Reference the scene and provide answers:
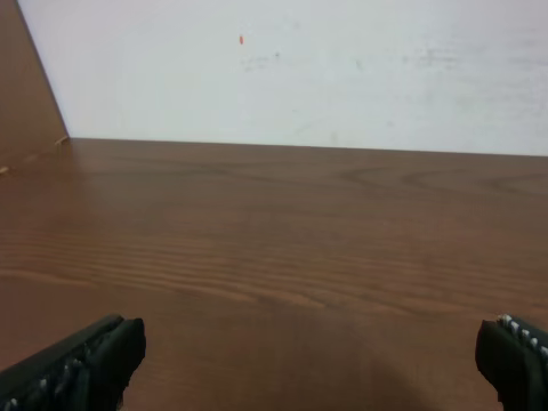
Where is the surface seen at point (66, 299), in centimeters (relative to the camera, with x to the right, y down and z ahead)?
(-19.0, 8.7, 36.3)

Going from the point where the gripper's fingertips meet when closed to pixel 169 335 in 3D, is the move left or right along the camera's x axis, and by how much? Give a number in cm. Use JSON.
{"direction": "left", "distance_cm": 9.4}

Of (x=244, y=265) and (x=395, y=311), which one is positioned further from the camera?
(x=244, y=265)

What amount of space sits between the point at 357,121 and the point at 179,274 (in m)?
0.370

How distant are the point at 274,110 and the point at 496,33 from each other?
34.1 centimetres

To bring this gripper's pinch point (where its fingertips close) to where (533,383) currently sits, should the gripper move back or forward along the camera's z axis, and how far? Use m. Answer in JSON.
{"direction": "back", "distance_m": 0.021}

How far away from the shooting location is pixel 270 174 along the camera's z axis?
54.9 centimetres

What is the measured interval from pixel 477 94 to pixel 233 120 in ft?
1.276

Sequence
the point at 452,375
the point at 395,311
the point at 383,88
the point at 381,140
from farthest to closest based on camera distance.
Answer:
the point at 381,140
the point at 383,88
the point at 395,311
the point at 452,375

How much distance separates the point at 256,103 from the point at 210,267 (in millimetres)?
327

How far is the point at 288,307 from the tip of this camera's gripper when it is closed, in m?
0.240

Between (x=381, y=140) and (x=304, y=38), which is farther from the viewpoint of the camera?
(x=381, y=140)

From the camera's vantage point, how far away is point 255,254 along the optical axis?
15.55 inches

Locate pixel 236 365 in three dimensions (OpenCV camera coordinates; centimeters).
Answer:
(-2.7, 12.1, 28.4)

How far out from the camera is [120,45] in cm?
62.0

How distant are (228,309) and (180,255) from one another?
0.100 m

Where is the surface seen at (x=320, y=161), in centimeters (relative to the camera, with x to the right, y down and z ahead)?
(7.3, -6.8, 57.5)

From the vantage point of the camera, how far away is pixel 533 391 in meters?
0.076

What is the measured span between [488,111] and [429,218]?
0.237 m

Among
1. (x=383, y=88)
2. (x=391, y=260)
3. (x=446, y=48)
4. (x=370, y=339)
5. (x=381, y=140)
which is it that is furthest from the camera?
(x=381, y=140)

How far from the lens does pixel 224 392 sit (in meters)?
0.267

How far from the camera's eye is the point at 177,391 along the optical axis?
272mm

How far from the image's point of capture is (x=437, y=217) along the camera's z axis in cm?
42.4

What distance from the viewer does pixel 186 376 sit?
28.1cm

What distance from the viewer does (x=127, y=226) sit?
46.1 cm

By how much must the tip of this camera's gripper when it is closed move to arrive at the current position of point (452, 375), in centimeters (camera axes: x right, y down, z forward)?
(12.1, 9.0, 16.2)

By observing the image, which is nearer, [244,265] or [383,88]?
[244,265]
